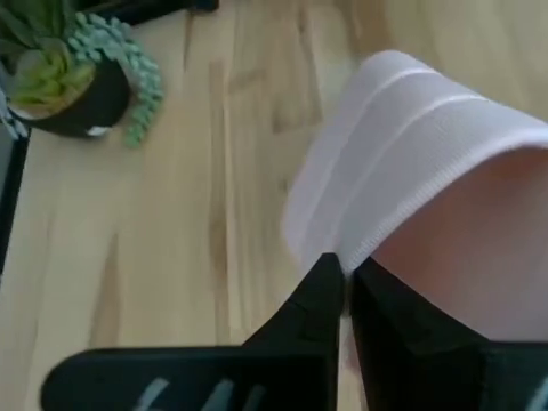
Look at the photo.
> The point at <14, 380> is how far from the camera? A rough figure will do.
Seen from the camera, the point at <14, 380> lies at a depth of 13 inches.
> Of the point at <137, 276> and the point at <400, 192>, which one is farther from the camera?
Comparing how far the point at <400, 192> and the point at <137, 276> are from the camera, the farther is the point at <137, 276>.
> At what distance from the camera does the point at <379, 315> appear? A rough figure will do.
The distance from the camera to the point at <379, 315> is 3 inches.
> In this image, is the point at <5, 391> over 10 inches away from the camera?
yes
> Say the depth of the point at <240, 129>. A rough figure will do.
The point at <240, 129> sits 13 inches from the camera.
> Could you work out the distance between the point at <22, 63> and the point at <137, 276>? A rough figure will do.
In the real scene, the point at <22, 63> and the point at <137, 276> are separated by 8 inches, point to point.
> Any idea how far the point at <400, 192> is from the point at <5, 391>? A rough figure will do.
The distance from the point at <400, 192> to the point at <5, 391> is 15 inches.
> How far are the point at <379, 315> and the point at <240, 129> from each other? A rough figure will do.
distance from the point at <379, 315> to the point at <240, 129> is roughly 11 inches
